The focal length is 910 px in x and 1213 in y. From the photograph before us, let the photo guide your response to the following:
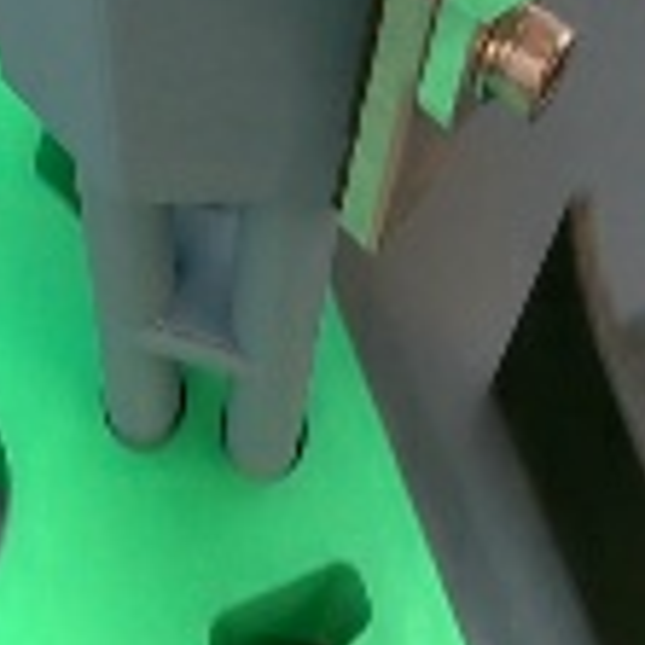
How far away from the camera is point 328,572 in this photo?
22.8 cm

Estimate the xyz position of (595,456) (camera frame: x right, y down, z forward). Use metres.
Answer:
(0.070, 0.026, 0.257)

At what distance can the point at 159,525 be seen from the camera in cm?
22.3

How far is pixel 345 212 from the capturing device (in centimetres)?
19.2

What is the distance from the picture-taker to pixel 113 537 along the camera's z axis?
220mm

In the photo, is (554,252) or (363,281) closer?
(554,252)

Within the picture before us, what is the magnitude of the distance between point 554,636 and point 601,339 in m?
0.071

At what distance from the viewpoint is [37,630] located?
0.209 m

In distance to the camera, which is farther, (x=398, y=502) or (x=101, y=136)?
(x=398, y=502)

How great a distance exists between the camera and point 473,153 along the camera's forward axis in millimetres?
345

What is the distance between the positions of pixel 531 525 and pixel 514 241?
7.9cm

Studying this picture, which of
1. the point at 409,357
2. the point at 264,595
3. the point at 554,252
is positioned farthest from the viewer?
the point at 409,357

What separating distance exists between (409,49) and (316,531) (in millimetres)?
103

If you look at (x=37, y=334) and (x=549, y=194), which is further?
(x=549, y=194)

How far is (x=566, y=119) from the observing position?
357mm

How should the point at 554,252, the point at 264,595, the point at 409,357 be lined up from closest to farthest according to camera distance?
the point at 264,595 < the point at 554,252 < the point at 409,357

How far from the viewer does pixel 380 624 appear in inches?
8.71

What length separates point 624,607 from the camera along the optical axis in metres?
0.260

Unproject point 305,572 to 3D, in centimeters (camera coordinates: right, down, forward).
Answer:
(-0.5, 4.4, 22.4)

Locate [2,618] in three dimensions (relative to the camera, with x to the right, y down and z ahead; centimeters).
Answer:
(-7.5, 5.2, 20.9)

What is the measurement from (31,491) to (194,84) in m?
0.095

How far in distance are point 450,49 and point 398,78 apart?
12 millimetres

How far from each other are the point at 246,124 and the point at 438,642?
102mm
